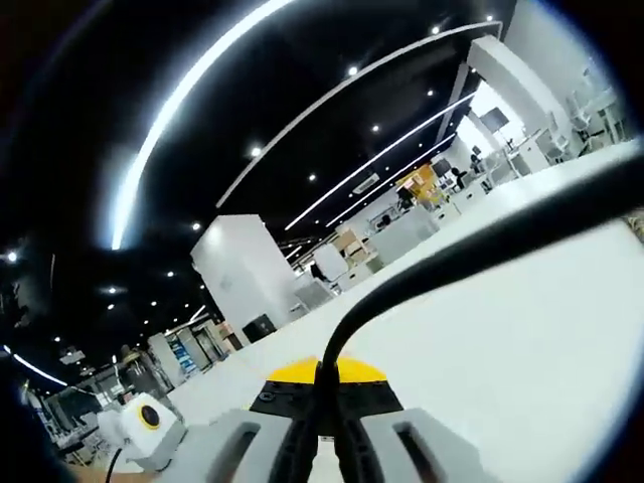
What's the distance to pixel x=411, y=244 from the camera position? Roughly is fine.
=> approx. 1.3 m
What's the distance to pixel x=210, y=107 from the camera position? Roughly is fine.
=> approx. 1.6 m
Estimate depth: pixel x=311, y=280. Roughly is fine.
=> approx. 2.7 m
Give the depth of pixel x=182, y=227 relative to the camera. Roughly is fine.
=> approx. 3.0 m
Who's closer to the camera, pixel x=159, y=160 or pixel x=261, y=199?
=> pixel x=159, y=160
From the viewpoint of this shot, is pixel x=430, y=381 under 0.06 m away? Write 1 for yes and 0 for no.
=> 0
